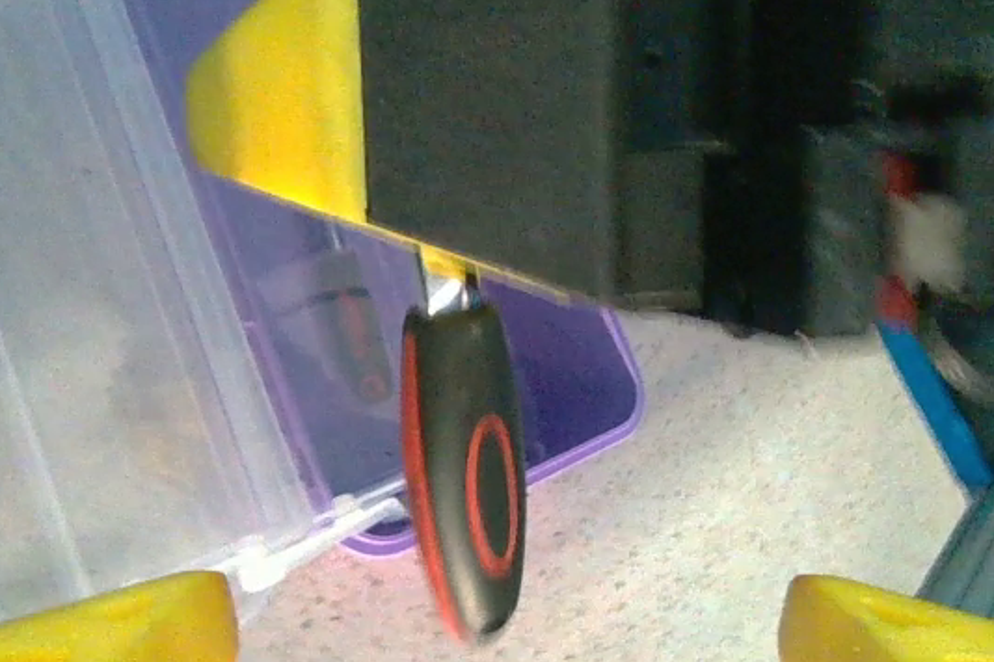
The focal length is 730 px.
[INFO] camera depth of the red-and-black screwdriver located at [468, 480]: 12 cm
